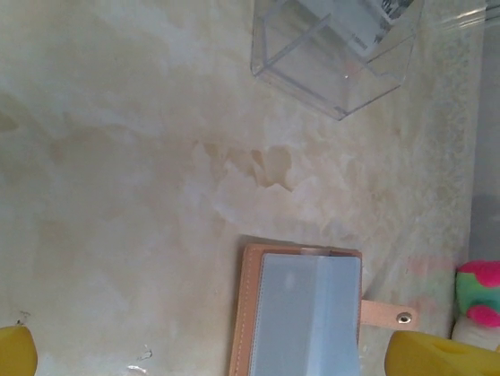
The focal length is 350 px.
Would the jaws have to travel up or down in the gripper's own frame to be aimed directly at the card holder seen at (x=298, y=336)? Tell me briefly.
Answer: Move the gripper down.
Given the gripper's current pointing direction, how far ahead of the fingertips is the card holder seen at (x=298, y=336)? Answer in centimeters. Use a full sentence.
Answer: Only counting the approach direction, the card holder seen at (x=298, y=336) is forward of the fingertip plane by 9.9cm.
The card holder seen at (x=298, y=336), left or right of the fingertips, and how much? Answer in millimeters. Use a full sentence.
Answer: The left/right gap between the gripper fingers and the card holder seen at (x=298, y=336) measures 57mm to the right.
